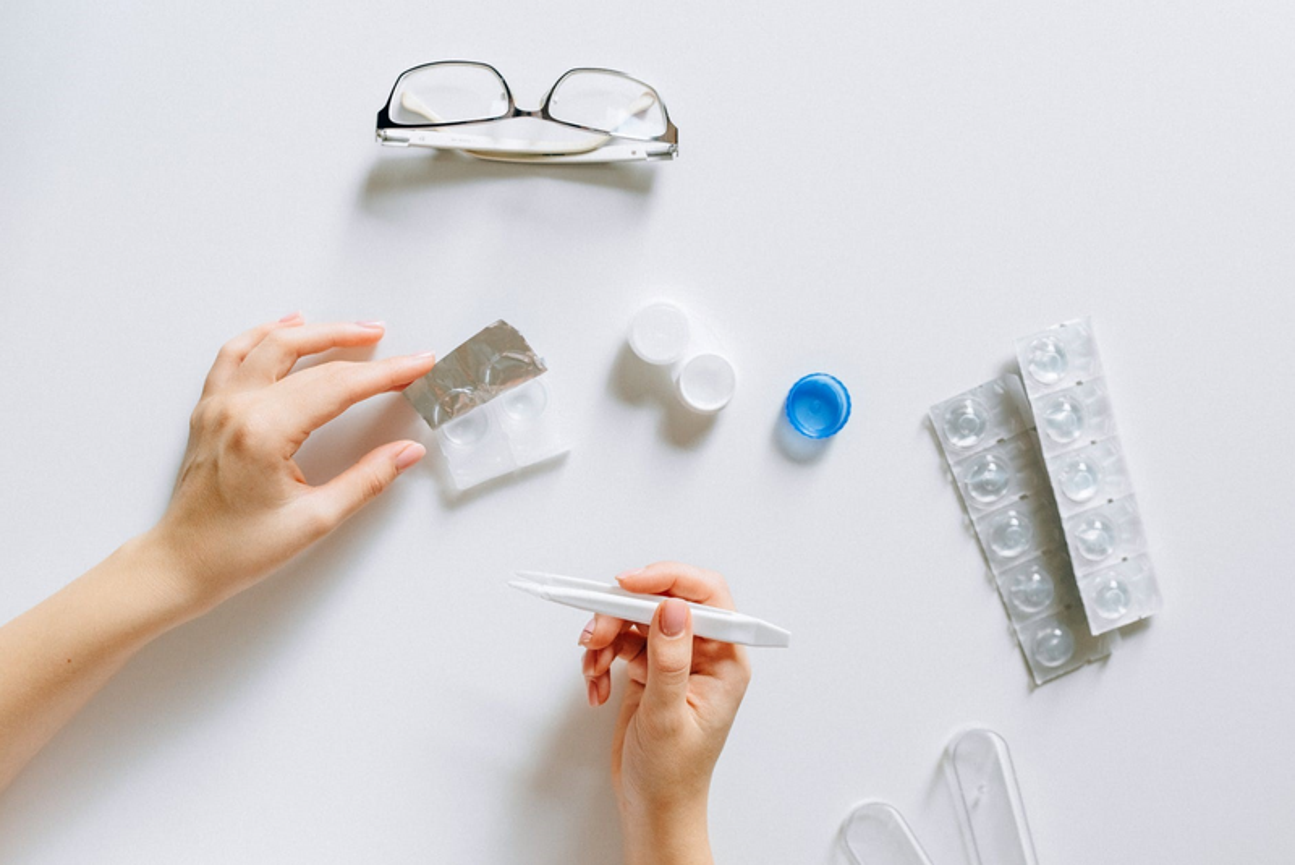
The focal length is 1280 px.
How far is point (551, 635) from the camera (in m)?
0.60
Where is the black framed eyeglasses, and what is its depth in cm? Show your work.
Pixel: (520, 132)
Endpoints: (377, 112), (675, 128)
Apparent size = sqrt((675 - 377)**2 + (128 - 112)**2) = 298 px
Real size ~ 13.9 cm
Depth = focal length * real size / apparent size = 1280 * 13.9 / 298 = 59.7 cm
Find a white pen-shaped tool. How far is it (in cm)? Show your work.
Pixel: (648, 606)
Endpoints: (512, 580), (790, 642)
Apparent size = sqrt((790 - 512)**2 + (642 - 580)**2) = 285 px
Real size ~ 11.9 cm
Depth = focal length * real size / apparent size = 1280 * 11.9 / 285 = 53.4 cm
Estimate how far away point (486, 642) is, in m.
0.60
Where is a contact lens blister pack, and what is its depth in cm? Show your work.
Pixel: (1019, 522)
Endpoints: (973, 389), (1067, 671)
Apparent size = sqrt((1067 - 973)**2 + (671 - 389)**2) = 297 px
Real size ~ 14.3 cm
Depth = focal length * real size / apparent size = 1280 * 14.3 / 297 = 61.6 cm
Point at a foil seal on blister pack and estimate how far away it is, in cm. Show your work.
Pixel: (475, 374)
Endpoints: (415, 409), (528, 344)
Apparent size = sqrt((528 - 415)**2 + (409 - 344)**2) = 130 px
Real size ~ 6.1 cm
Depth = focal length * real size / apparent size = 1280 * 6.1 / 130 = 60.1 cm
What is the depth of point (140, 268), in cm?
60.4
